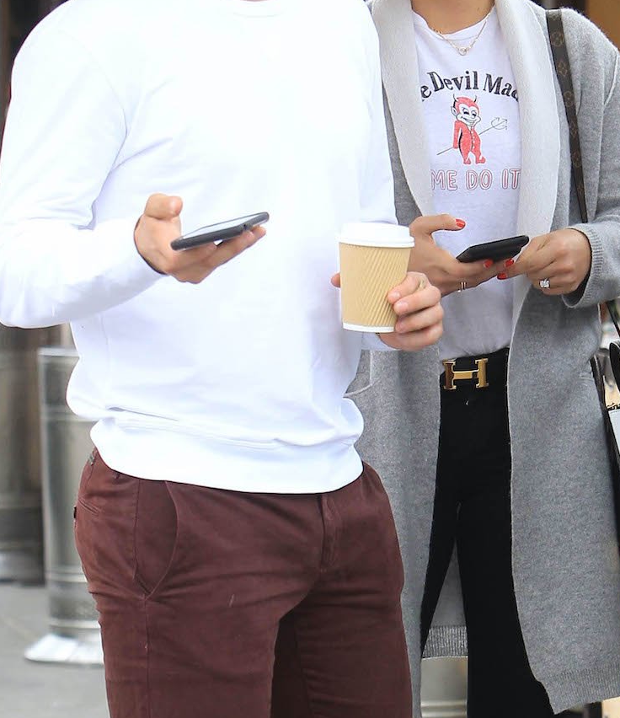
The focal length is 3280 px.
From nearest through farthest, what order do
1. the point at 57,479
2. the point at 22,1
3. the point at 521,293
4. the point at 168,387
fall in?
the point at 168,387 → the point at 521,293 → the point at 57,479 → the point at 22,1

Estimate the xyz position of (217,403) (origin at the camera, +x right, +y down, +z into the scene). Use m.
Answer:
(-0.12, 0.06, 4.12)

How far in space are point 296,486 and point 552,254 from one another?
1.06 metres

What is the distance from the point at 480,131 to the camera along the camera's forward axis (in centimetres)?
537

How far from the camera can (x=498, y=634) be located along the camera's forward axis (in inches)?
215

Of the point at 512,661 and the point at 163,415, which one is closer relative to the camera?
the point at 163,415

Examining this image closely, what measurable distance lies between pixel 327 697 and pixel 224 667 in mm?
380

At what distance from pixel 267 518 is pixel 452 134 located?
1338 millimetres

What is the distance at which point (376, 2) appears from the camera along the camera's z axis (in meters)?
5.52

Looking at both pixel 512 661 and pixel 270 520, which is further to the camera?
pixel 512 661

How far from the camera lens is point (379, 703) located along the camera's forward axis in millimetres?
4489

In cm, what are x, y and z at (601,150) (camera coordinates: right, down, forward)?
(50, -36, 559)

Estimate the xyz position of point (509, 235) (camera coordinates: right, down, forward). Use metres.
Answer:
(0.33, -0.20, 5.38)

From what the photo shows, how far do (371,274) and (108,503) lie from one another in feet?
1.45

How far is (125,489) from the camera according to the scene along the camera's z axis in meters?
4.13

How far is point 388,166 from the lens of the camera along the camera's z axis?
15.6 feet

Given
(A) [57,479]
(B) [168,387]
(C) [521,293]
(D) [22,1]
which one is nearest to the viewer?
(B) [168,387]

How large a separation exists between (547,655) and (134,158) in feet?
4.97

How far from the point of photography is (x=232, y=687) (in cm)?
412

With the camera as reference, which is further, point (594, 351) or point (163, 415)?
point (594, 351)

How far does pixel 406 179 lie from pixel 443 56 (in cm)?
27

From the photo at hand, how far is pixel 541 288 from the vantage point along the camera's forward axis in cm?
530

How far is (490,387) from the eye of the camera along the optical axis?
5.37 meters
